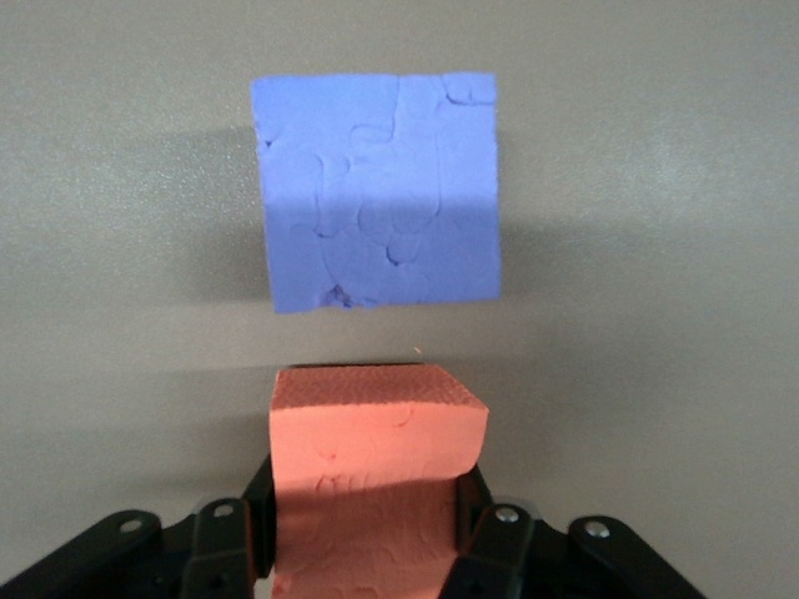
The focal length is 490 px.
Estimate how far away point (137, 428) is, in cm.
18.2
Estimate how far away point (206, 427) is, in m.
0.186
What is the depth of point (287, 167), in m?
0.119
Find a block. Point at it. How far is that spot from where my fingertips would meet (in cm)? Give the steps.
Where the fingertips would meet: pixel (373, 487), depth ≈ 16.4 cm
Block: pixel (378, 162), depth ≈ 12.2 cm
Forward = object depth − fingertip depth = 12.2 − 16.4 = -4.2 cm
Right of the fingertips ≈ 0.4 cm
Down from the fingertips ≈ -9.8 cm
Total distance = √(forward² + right² + down²) = √((-4.2)² + 0.4² + (-9.8)²) = 10.7 cm
